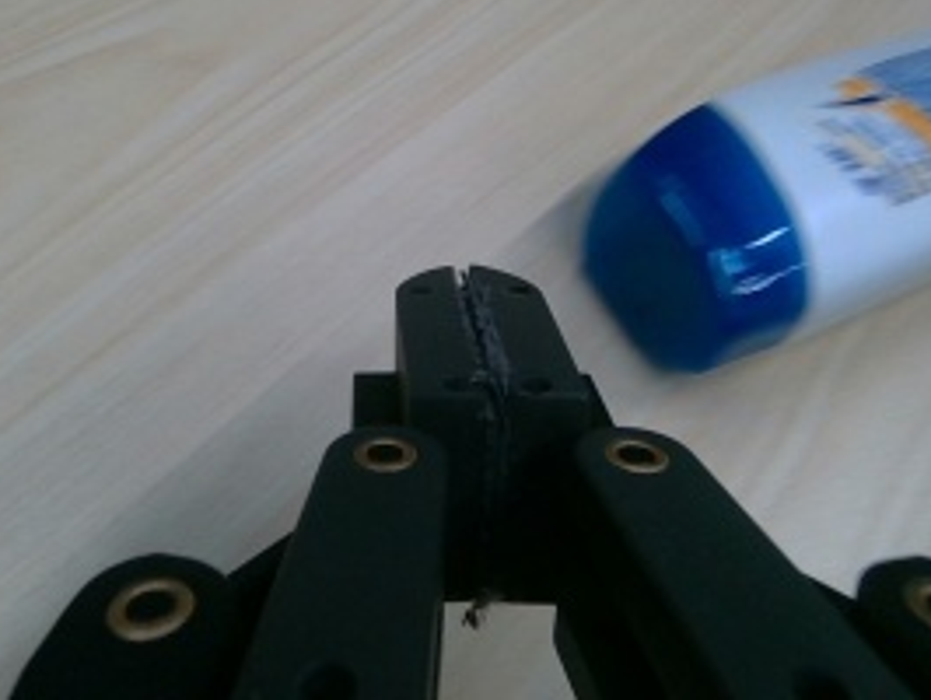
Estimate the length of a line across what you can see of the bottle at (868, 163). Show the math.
True span: about 5.3 cm
Opposite edges: (827, 61), (916, 282)
Apparent span = sqrt((916 - 827)^2 + (282 - 61)^2) = 238 px
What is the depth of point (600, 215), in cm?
16.1
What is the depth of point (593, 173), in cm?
18.9
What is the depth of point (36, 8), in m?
0.195
